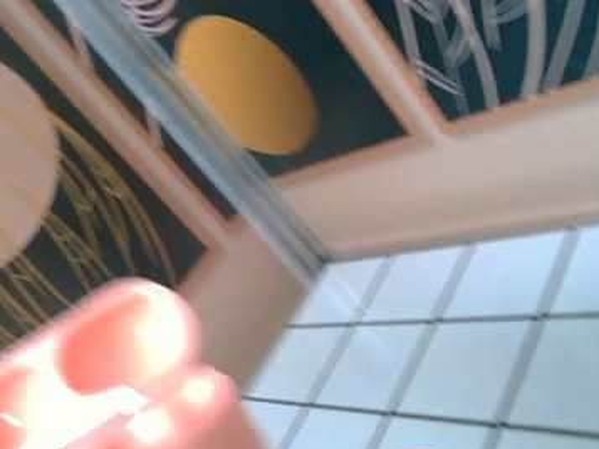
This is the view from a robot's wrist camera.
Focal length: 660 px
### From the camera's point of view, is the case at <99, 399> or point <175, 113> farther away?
Point <175, 113>, by depth.

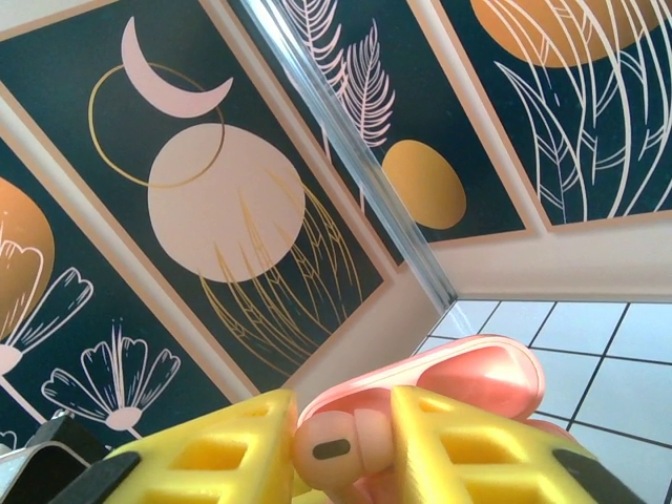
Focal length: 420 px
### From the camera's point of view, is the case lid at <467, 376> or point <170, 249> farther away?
Point <170, 249>, by depth.

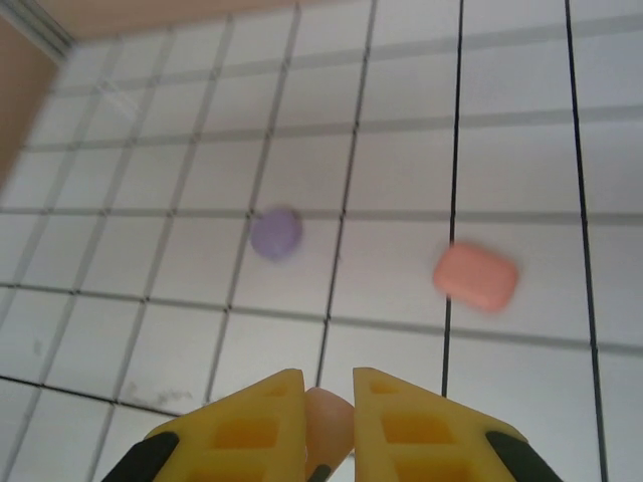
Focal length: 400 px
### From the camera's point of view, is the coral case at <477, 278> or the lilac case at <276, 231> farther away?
The lilac case, by depth.

